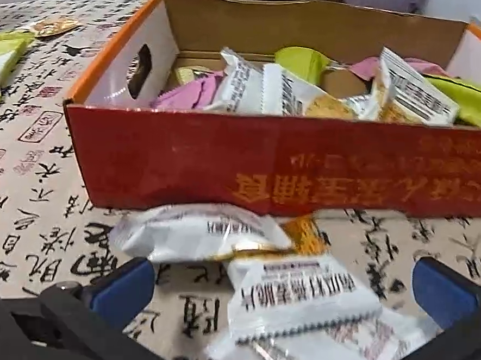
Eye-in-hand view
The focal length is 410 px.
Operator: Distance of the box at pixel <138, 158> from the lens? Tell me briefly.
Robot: Looks like 0.201 m.
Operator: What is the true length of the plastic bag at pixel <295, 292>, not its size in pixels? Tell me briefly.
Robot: Around 0.056 m long.
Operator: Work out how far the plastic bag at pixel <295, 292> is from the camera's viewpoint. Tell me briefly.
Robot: Maybe 0.162 m.
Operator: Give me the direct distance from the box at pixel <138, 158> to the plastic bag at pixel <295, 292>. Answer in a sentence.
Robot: That's roughly 0.105 m.
